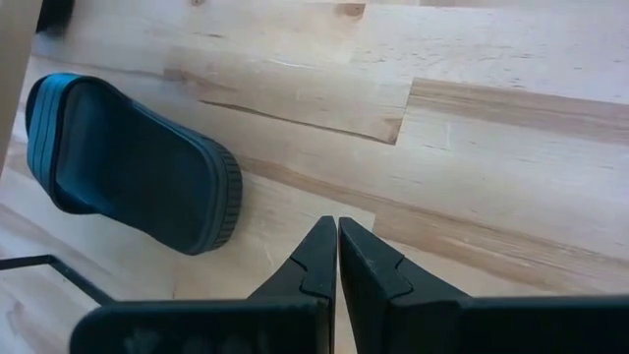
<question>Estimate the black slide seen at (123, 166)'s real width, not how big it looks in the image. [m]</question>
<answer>Around 0.093 metres, I'd say.</answer>
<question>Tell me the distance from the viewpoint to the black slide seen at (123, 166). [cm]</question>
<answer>About 25.5 centimetres from the camera.</answer>
